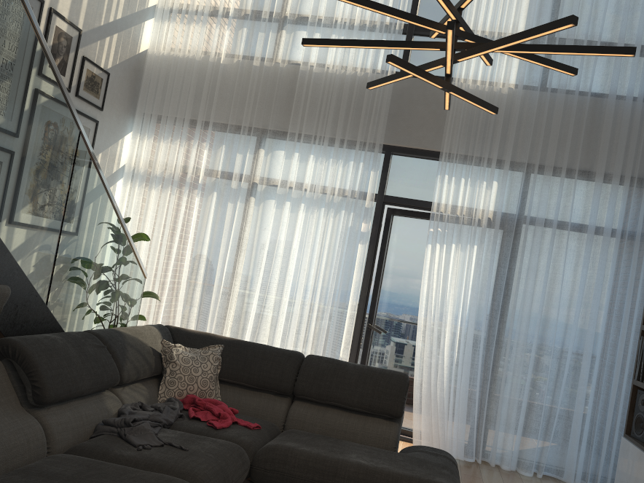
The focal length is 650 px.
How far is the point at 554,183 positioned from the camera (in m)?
5.25

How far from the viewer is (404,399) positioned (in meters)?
3.71

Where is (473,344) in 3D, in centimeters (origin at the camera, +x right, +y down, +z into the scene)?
(122, 84, 525)

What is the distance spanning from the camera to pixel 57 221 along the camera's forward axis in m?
3.18

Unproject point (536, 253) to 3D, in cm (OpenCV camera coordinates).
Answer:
(170, 10, 517)

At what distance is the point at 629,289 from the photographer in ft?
16.5

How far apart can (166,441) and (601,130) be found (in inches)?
164

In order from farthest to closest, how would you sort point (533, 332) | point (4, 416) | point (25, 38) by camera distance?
1. point (533, 332)
2. point (25, 38)
3. point (4, 416)

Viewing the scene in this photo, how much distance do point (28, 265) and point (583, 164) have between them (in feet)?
14.0

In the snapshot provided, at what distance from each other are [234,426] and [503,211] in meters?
3.08

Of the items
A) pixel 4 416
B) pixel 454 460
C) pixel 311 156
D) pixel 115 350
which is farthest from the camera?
pixel 311 156

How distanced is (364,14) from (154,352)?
3.59 meters

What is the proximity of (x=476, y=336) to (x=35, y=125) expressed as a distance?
12.0 ft

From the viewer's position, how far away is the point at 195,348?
384cm

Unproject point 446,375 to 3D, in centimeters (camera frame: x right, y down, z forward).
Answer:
(98, 106, 510)

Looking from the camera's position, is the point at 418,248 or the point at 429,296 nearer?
the point at 429,296

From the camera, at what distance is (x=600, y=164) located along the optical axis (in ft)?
16.9

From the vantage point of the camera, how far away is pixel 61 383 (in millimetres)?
2692

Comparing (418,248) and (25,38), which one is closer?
(25,38)

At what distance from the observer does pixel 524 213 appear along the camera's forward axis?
5236mm

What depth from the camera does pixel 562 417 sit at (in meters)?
5.16

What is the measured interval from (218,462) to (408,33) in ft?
14.2
